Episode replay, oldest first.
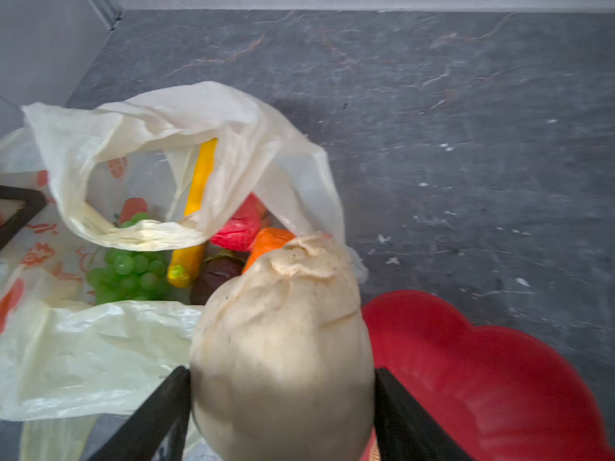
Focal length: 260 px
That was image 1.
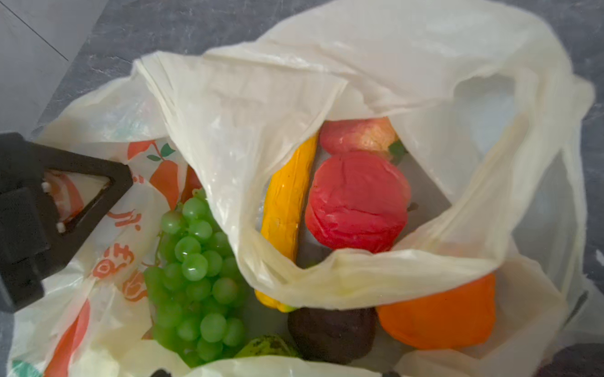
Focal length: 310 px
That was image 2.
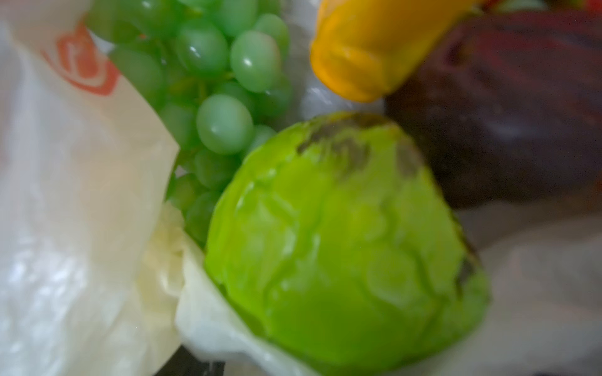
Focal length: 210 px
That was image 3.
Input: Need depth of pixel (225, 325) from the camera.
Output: It's roughly 58 mm from the lens.
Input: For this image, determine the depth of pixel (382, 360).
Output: The depth is 53 mm.
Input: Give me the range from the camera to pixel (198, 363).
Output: About 63 mm.
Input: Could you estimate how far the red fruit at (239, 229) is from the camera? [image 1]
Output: The depth is 247 mm.
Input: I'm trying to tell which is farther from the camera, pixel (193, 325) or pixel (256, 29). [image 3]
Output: pixel (256, 29)
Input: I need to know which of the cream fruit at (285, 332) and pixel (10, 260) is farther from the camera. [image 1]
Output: Pixel (10, 260) is the more distant one.
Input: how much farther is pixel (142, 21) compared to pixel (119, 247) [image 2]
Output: Approximately 209 mm.
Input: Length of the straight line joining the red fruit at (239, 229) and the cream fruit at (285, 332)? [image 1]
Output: Around 183 mm, point to point.
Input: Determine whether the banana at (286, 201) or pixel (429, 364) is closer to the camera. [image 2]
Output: pixel (429, 364)
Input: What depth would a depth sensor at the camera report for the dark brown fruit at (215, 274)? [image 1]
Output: Somewhere near 249 mm.
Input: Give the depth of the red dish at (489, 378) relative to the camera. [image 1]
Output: The depth is 216 mm.
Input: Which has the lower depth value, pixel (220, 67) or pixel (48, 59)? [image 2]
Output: That's pixel (220, 67).
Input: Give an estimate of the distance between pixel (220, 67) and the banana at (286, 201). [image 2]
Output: About 117 mm apart.
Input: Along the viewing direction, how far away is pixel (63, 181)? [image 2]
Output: Approximately 158 mm.
